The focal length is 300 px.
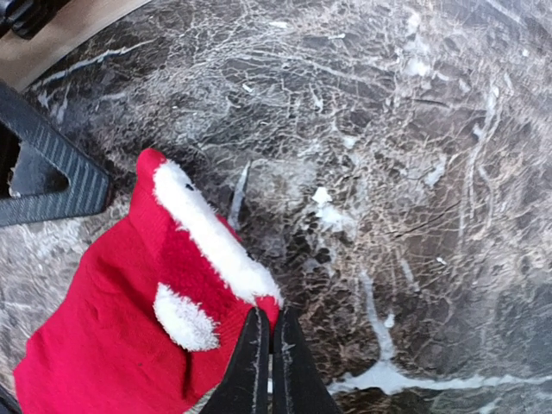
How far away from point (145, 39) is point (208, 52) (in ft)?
0.148

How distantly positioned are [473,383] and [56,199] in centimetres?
17.8

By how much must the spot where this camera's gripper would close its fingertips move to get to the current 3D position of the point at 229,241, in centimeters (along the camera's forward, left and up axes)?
(0.9, 1.3, 1.9)

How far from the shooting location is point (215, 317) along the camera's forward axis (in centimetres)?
9.0

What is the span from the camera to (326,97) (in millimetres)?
116

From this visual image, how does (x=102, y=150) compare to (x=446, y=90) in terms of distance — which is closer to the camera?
(x=446, y=90)

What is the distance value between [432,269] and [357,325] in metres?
0.036

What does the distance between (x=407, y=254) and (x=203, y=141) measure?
0.094 meters

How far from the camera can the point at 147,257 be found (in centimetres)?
10.2

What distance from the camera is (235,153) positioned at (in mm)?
118

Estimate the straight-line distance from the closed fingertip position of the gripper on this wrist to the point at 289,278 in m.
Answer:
0.028

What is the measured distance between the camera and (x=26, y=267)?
0.129 m

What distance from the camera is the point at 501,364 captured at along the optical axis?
0.086 meters

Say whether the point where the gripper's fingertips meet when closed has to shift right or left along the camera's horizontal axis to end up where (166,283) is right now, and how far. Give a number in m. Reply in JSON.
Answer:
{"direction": "left", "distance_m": 0.036}

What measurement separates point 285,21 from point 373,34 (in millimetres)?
44

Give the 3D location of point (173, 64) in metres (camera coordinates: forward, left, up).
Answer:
(0.132, 0.047, 0.072)

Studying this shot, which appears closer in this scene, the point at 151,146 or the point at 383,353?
the point at 383,353

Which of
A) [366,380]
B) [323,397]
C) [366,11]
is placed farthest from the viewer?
[366,11]

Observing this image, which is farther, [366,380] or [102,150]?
[102,150]

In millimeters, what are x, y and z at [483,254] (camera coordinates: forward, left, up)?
(96, -87, -19)

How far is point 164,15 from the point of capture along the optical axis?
0.460ft

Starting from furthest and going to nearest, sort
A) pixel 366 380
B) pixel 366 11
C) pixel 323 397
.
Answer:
pixel 366 11 → pixel 366 380 → pixel 323 397

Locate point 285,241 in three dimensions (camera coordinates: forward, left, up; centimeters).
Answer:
(11.0, -0.7, -1.3)

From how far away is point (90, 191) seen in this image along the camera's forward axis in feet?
0.307

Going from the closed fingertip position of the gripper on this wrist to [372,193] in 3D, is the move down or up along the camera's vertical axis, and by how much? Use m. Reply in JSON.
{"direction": "up", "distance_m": 0.035}

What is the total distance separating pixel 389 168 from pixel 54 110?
18.7cm

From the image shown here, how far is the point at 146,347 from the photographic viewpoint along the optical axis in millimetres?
95
